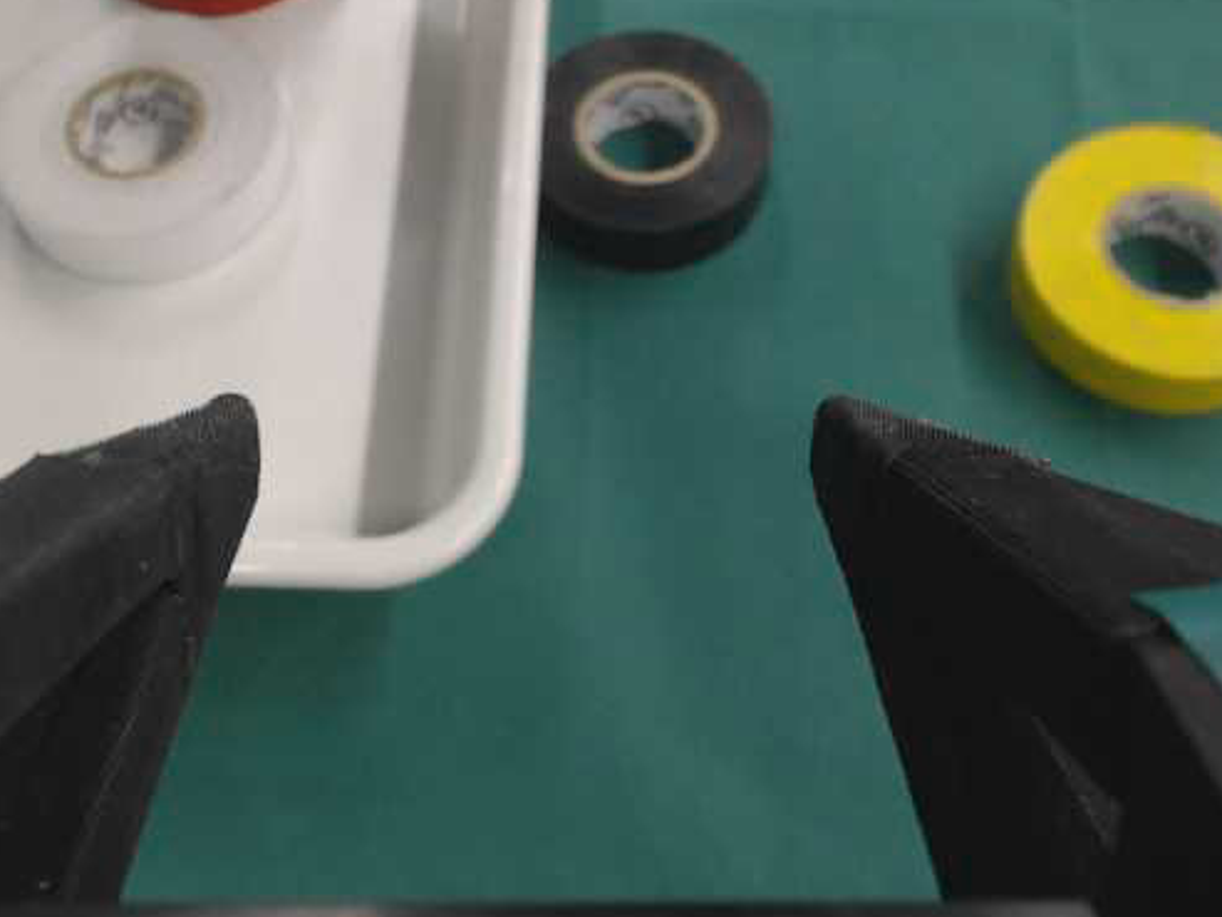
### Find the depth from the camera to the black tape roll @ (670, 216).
About 40.0 cm

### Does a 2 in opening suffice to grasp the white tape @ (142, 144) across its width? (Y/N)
N

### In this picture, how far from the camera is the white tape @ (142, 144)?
About 43.0 cm

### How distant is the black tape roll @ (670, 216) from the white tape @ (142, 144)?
About 14.6 cm

